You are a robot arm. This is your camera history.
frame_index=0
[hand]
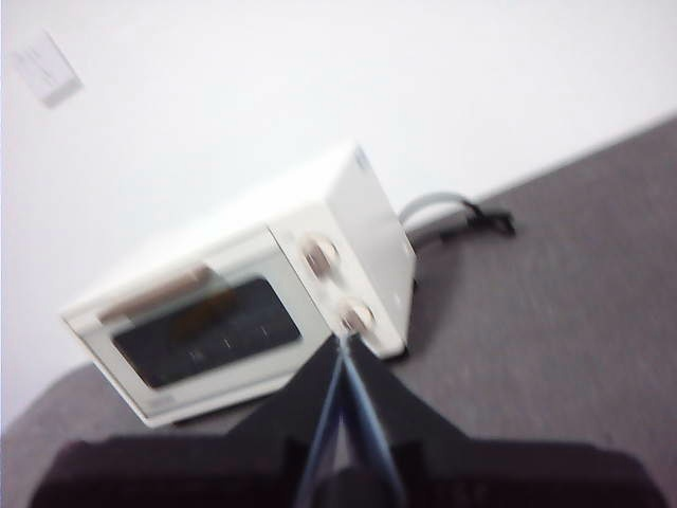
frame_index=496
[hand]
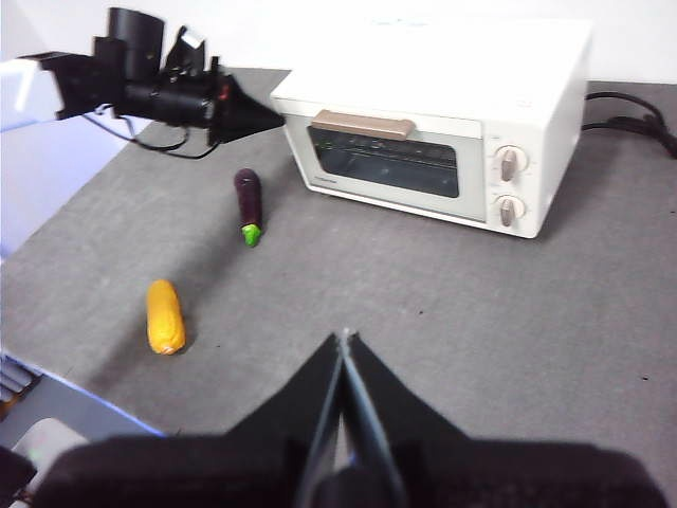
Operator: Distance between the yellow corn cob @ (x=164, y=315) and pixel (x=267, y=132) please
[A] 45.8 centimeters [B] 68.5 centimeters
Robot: A
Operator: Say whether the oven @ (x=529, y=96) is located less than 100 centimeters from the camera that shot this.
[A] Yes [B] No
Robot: A
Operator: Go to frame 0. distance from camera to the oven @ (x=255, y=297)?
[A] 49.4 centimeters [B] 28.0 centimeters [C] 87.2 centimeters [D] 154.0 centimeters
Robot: A
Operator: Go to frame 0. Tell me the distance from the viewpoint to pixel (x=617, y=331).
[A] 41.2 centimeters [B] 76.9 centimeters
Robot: A
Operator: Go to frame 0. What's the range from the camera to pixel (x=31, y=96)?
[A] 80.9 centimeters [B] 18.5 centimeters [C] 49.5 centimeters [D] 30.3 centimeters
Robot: A
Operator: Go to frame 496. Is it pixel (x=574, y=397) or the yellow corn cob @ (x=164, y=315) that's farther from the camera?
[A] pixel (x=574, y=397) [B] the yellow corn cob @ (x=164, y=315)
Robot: B
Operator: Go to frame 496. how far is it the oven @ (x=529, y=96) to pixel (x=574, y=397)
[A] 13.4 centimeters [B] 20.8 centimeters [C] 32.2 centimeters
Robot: C
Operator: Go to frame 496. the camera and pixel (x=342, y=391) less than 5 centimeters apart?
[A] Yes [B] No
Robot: B
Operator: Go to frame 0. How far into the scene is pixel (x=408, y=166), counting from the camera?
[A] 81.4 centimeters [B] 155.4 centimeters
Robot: A
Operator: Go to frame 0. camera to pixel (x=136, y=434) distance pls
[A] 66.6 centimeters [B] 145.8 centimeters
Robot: A
